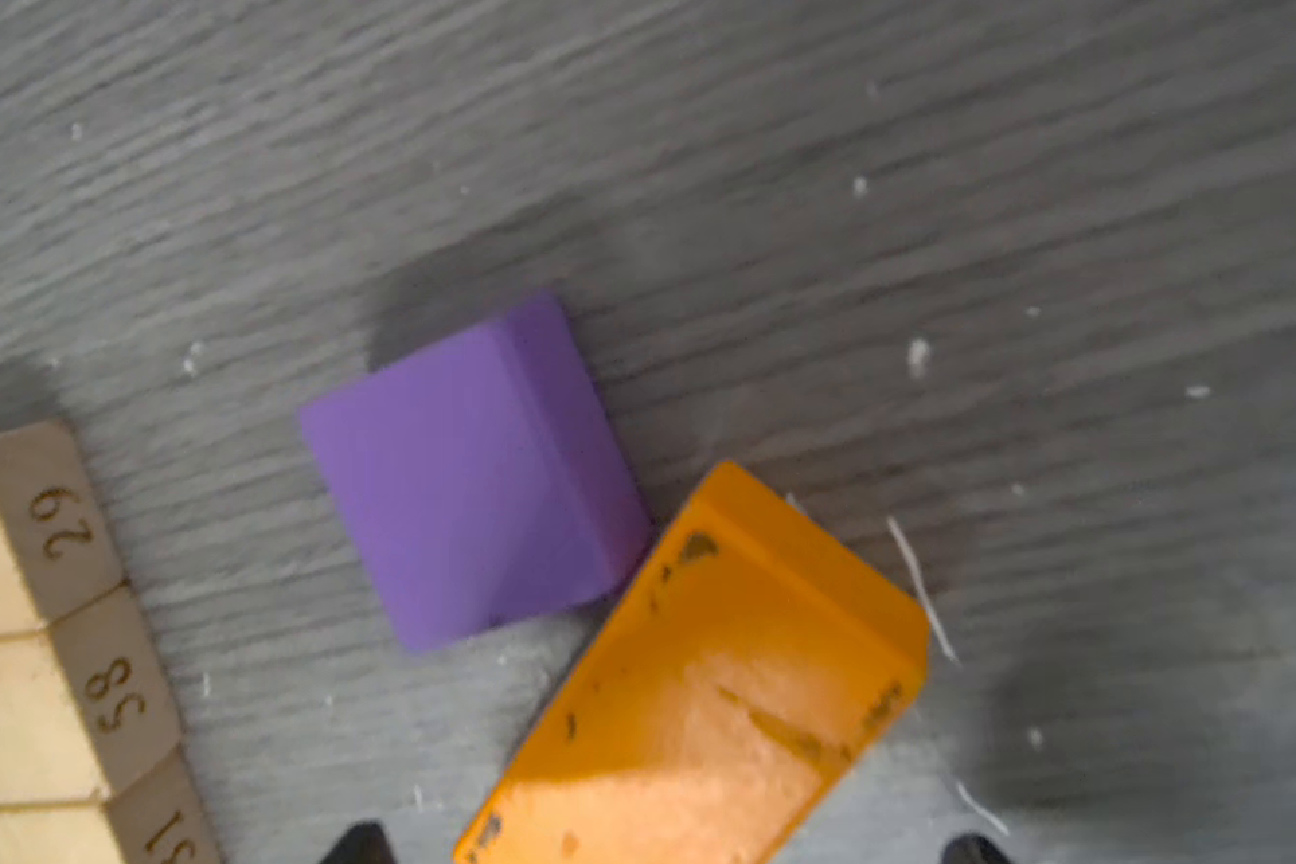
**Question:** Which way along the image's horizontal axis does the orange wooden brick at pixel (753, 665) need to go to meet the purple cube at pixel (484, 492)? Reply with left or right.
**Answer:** Left

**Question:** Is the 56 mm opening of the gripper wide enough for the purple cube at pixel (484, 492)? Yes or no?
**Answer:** Yes

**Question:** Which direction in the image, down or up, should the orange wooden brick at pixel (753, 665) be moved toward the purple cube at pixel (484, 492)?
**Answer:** Up

